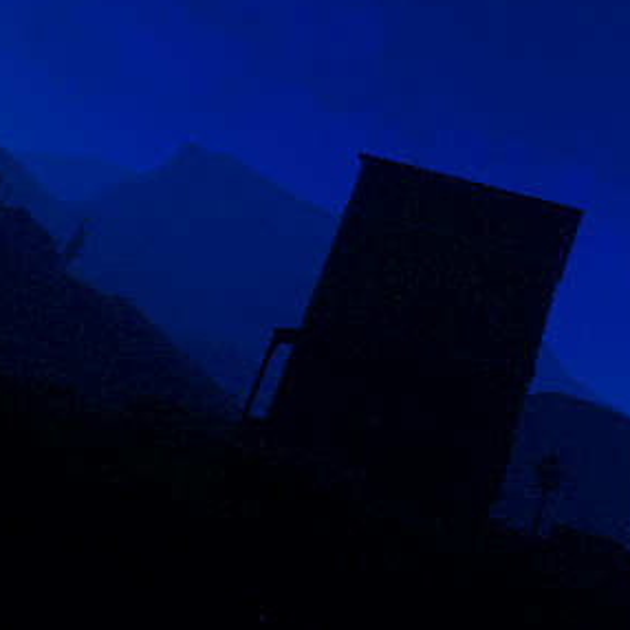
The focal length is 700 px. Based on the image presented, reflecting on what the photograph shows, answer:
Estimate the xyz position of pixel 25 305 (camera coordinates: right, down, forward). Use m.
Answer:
(-13.74, -0.65, 37.25)

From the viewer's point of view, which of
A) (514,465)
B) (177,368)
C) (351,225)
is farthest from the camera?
(514,465)

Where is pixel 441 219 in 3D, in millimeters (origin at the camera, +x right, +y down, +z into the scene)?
(4579, -3442, 24985)

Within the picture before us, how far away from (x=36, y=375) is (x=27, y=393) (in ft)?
46.7

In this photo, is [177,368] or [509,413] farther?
[177,368]

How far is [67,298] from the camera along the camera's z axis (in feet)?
132

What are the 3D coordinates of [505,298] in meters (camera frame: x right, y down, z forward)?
(6.58, -0.53, 23.75)

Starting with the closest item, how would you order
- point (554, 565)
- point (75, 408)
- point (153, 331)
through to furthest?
point (554, 565) → point (75, 408) → point (153, 331)

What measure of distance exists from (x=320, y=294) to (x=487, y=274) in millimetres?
5961

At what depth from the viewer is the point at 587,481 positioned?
47.5 metres

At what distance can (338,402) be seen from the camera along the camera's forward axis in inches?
955

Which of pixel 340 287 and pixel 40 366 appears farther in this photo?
pixel 40 366

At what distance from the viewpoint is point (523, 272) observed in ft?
78.1

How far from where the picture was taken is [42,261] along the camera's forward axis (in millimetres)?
46036

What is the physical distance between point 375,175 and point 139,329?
21769 millimetres

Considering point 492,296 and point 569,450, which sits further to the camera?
point 569,450

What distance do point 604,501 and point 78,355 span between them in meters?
34.4

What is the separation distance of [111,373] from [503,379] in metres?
21.2

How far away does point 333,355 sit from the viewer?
22532mm

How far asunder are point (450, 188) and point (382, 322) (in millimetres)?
5571

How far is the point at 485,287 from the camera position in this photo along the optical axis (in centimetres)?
2401

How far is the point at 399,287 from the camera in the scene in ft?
81.2

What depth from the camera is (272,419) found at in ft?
80.9
